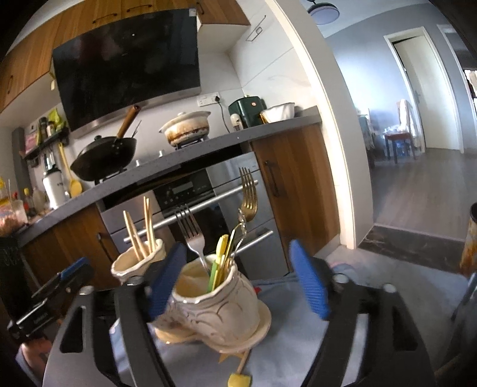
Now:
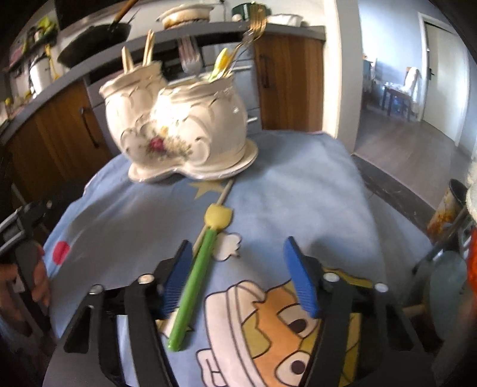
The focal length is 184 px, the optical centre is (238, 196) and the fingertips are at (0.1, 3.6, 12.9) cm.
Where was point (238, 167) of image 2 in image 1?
[253, 342]
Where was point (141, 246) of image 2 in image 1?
out of view
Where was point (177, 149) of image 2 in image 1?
[196, 332]
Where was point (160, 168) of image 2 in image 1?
[183, 335]
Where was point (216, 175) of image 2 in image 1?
[235, 351]
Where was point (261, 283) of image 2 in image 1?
out of view
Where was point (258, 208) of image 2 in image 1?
[273, 374]
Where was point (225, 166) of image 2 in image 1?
[241, 341]
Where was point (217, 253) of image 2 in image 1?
out of view
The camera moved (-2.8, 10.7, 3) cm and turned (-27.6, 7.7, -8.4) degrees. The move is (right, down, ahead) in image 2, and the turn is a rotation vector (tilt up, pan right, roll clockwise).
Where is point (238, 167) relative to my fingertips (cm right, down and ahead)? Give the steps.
Match in image 1: (253, 342)
Lens distortion: too large to triangulate
Estimated depth ≈ 19.9 cm
Right of the camera = (x - centre x) * depth / focal length = (238 - 238) * 19.9 / 184 = 0.0 cm
Down from the camera = (y - centre y) * depth / focal length = (167 - 196) * 19.9 / 184 = -3.1 cm
From the fingertips = (right, down, depth) - fingertips = (0.0, -3.1, 19.9) - (0.1, 3.6, 12.9) = (-0.1, -6.7, 7.0) cm
Between the fingers? no
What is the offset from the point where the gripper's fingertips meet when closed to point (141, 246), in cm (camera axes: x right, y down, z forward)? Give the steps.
Match in image 1: out of view, so can't triangulate
Estimated depth ≈ 16.2 cm
Right of the camera ≈ -9.8 cm
Down from the camera ≈ 5.0 cm
From the fingertips = (right, down, depth) - fingertips = (-9.8, 5.0, 16.2) - (0.1, 3.6, 12.9) = (-9.9, 1.4, 3.3) cm
Between the fingers? no
